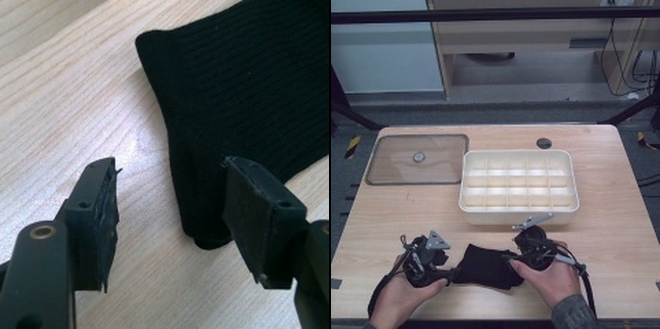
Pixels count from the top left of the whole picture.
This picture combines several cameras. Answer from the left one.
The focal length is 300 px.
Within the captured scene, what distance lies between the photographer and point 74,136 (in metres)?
0.139

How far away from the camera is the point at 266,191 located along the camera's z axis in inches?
3.10

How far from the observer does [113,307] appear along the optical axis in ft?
0.401

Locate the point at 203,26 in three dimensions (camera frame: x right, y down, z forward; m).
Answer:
(0.019, -0.067, 0.147)

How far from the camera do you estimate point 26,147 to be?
13.4 centimetres

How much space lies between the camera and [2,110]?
13.7cm

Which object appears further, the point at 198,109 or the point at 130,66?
the point at 130,66

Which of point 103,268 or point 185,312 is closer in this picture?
point 103,268

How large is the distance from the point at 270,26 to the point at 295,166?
0.074 m

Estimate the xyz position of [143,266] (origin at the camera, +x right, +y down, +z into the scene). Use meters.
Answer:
(-0.009, 0.044, 0.128)

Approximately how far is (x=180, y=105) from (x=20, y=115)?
77 mm

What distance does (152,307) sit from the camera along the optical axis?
124 mm

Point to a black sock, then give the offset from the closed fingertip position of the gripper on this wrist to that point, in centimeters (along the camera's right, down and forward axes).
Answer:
[291,75], offset (6.1, -5.1, 3.6)

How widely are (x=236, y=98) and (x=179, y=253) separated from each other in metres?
0.074

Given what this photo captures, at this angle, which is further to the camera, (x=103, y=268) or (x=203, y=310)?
(x=203, y=310)

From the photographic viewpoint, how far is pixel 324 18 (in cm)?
16.8

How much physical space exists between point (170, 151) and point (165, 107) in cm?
1.9

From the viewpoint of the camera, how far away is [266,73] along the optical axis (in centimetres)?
14.7
